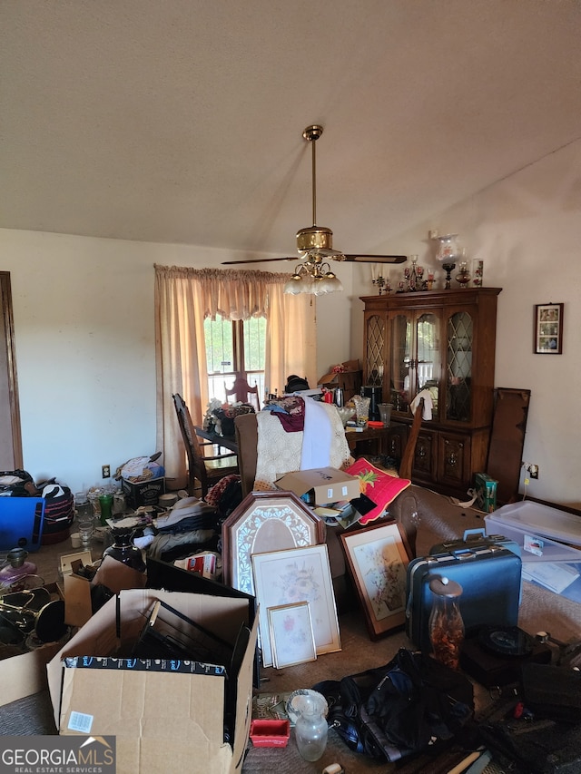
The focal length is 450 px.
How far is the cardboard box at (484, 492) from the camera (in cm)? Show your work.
Edges: (485, 473), (485, 512)
Physical span: about 33.5 cm
Span in pixels = 512 - 473 = 39 px
Depth = focal length * physical span / span in pixels = 450 * 33.5 / 39 = 386.5 cm
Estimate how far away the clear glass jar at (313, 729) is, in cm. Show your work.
Edges: (311, 697), (311, 762)
Physical span: about 21.1 cm
Span in pixels = 762 - 697 = 65 px
Depth = focal length * physical span / span in pixels = 450 * 21.1 / 65 = 146.1 cm
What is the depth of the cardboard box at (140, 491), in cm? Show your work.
Edges: (121, 489), (165, 489)
Physical span: about 38.4 cm
Span in pixels = 165 - 121 = 44 px
Depth = focal length * physical span / span in pixels = 450 * 38.4 / 44 = 392.7 cm
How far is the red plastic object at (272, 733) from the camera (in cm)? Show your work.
Edges: (249, 733), (289, 733)
Physical span: about 13.5 cm
Span in pixels = 289 - 249 = 40 px
Depth = focal length * physical span / span in pixels = 450 * 13.5 / 40 = 151.9 cm
